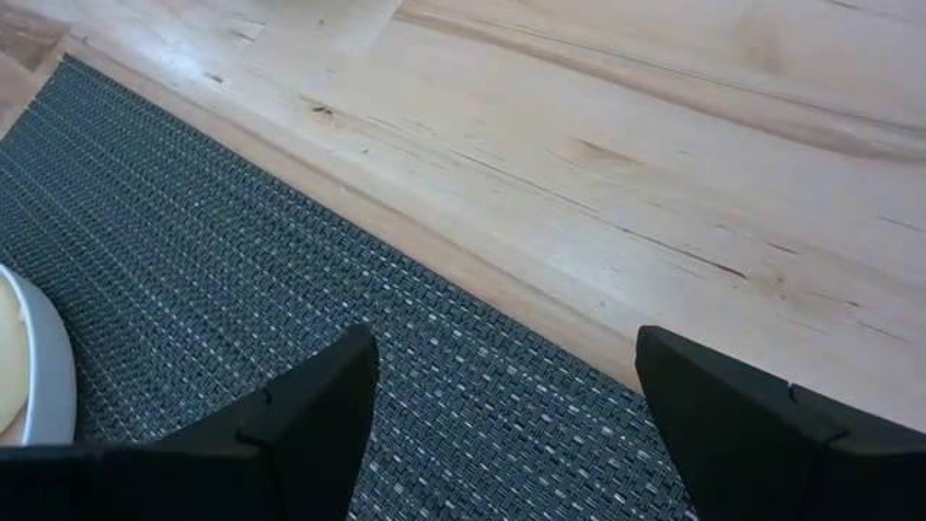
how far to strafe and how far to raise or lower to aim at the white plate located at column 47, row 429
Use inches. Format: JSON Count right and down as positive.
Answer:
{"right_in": -6.5, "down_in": 2.4}
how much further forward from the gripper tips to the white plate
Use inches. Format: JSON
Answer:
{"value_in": 1.7}
